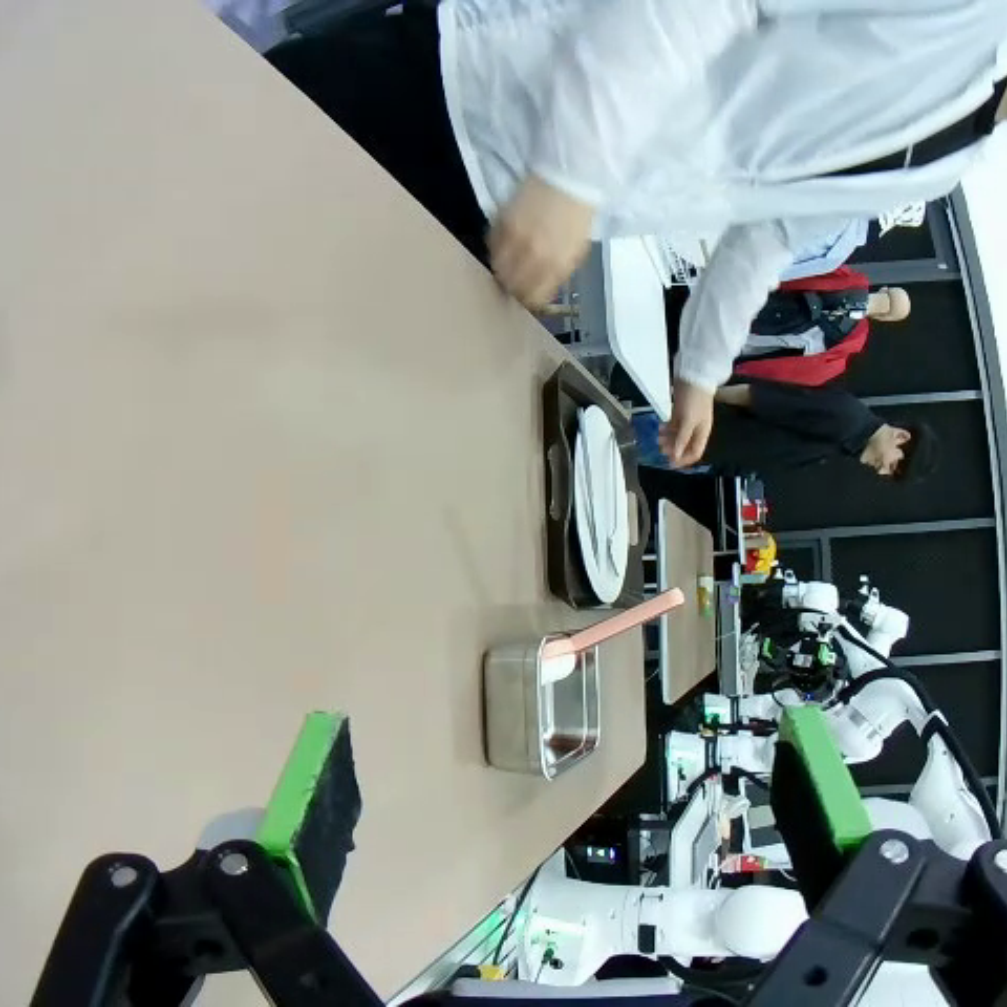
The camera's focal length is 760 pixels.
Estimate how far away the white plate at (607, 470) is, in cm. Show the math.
Physical span ≈ 24.8 cm
Edges: (593, 407), (606, 602)
Apparent span = √((606 - 593)² + (602 - 407)²) = 195 px
Distance from the camera = focal length · physical span / apparent span = 760 · 24.8 / 195 = 96.7 cm
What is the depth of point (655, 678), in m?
2.074
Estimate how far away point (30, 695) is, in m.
0.236
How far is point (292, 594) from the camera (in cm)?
40.5
